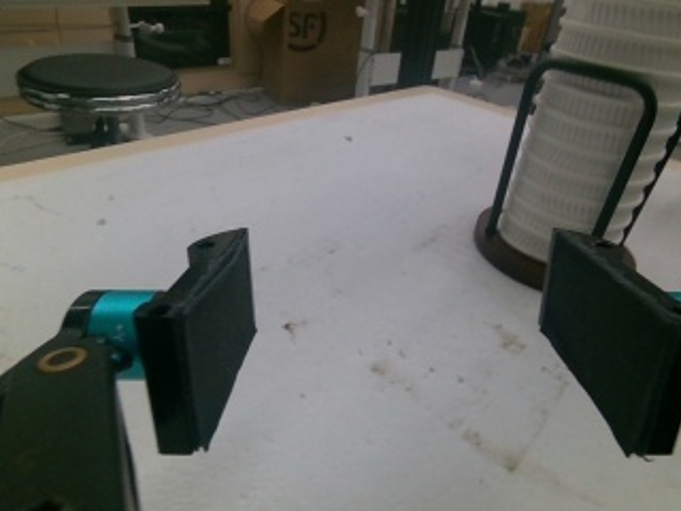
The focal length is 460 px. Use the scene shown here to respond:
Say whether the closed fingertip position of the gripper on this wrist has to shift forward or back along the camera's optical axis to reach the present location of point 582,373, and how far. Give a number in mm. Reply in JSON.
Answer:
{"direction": "back", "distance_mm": 22}

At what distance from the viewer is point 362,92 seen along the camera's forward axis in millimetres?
2342

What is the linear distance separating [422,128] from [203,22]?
2472 millimetres

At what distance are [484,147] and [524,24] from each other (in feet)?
14.45

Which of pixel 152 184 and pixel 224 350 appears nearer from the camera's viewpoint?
pixel 224 350

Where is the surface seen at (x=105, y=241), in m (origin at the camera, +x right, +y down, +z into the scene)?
(-0.146, -0.009, 0.291)

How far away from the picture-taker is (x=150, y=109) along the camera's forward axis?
1011 millimetres

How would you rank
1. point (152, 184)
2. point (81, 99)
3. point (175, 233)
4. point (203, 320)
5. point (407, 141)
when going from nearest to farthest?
1. point (203, 320)
2. point (175, 233)
3. point (152, 184)
4. point (407, 141)
5. point (81, 99)

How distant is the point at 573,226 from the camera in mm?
270

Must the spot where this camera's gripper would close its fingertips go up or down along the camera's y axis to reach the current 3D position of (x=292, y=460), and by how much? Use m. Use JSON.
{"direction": "down", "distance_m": 0.072}

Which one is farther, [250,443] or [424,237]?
[424,237]

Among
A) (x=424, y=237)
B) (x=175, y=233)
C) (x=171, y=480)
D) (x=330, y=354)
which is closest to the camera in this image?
(x=171, y=480)

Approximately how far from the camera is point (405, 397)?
8.27 inches

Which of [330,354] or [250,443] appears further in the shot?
[330,354]

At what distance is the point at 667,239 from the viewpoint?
1.184 ft

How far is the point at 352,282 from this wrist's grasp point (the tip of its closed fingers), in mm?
165

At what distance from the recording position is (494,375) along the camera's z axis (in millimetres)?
225

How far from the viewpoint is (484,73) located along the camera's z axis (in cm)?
386.6

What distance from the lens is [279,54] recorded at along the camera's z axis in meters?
2.56

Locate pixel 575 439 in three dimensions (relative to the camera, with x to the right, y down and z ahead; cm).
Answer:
(10.3, 8.1, 19.8)

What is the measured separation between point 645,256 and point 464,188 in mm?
150

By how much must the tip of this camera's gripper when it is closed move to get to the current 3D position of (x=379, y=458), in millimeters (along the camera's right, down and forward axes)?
(2, 74, 71)

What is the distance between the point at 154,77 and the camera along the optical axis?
1.04 metres

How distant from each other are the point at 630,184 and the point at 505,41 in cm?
448.4

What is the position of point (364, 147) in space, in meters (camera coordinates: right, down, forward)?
(0.025, -0.108, 0.464)

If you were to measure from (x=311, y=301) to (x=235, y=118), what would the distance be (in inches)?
91.49

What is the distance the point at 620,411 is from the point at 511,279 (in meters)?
0.22
